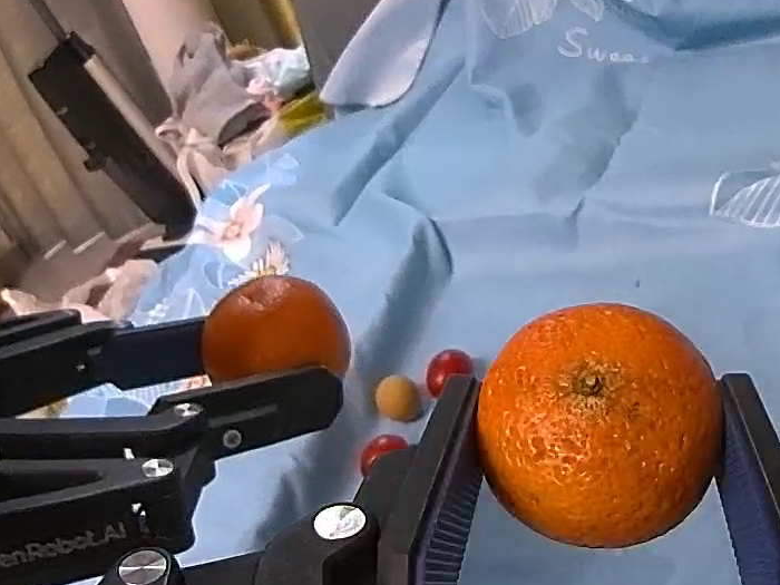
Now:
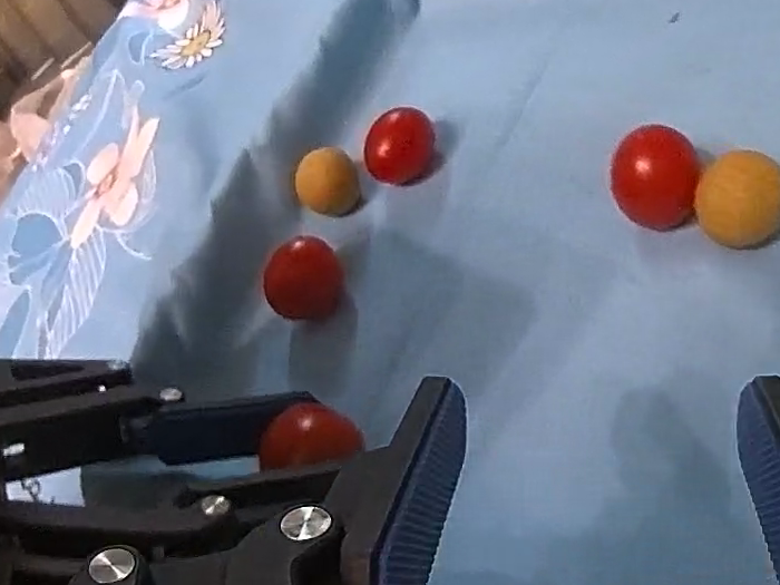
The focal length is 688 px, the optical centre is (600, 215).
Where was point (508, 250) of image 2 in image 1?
hidden
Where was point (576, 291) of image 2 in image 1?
hidden
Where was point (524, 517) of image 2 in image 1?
out of view
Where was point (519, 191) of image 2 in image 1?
hidden
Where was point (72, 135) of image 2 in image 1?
hidden
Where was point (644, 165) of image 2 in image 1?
hidden
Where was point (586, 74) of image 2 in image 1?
hidden
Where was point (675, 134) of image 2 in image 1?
hidden
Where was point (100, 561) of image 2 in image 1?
on the gripper
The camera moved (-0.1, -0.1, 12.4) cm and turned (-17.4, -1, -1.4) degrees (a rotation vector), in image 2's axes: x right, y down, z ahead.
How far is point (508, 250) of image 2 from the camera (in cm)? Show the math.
Match in image 1: hidden, so can't triangulate
Estimated depth: about 21.9 cm
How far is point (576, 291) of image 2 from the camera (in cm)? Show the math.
Match in image 1: hidden, so can't triangulate
Estimated depth: about 20.1 cm
